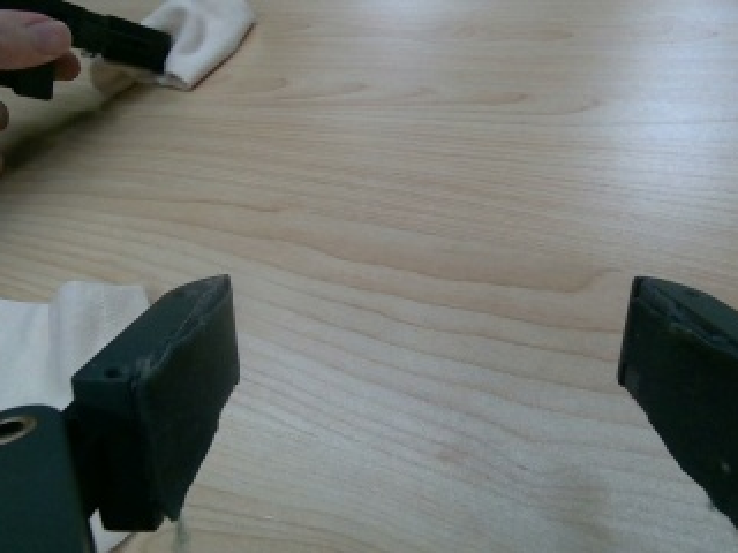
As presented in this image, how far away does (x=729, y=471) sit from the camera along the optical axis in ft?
0.22

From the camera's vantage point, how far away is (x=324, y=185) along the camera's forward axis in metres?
0.22

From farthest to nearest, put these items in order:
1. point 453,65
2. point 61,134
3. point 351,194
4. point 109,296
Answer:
point 61,134
point 453,65
point 351,194
point 109,296

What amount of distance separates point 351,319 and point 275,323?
0.03m

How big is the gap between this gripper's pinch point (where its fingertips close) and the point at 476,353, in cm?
5.4

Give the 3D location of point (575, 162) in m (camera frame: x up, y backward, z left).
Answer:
(0.047, -0.201, -0.084)

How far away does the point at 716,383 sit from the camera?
6.9 centimetres

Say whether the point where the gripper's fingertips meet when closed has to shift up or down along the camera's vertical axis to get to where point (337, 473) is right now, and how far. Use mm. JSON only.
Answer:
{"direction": "down", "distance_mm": 50}

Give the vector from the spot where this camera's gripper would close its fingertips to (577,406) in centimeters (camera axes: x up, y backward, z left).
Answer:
(-3.1, -3.0, -4.7)

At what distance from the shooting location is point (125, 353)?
0.07 metres

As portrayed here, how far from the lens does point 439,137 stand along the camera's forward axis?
0.23 meters

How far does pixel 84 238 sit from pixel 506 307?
0.19 metres

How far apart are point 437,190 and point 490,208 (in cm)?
2.5

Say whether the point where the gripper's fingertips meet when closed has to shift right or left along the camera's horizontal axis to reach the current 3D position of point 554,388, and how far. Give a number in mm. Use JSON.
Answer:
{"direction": "right", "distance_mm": 42}

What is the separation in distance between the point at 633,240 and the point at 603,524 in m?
0.10

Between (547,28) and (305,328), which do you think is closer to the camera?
(305,328)

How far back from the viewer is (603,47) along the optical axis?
0.25 meters

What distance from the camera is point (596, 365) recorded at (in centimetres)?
14.8

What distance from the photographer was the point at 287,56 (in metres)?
0.31

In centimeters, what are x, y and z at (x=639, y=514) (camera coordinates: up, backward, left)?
(-6.0, -12.2, -6.8)

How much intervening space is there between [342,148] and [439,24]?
4.68 inches

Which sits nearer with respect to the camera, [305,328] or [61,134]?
[305,328]

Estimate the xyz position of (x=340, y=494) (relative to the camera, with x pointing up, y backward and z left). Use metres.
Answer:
(-0.061, -0.141, 0.008)

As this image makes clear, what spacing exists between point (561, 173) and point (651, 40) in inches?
4.28

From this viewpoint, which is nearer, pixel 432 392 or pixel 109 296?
pixel 432 392

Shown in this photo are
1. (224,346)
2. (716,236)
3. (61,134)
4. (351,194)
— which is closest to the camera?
(224,346)

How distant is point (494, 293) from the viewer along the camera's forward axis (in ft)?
0.56
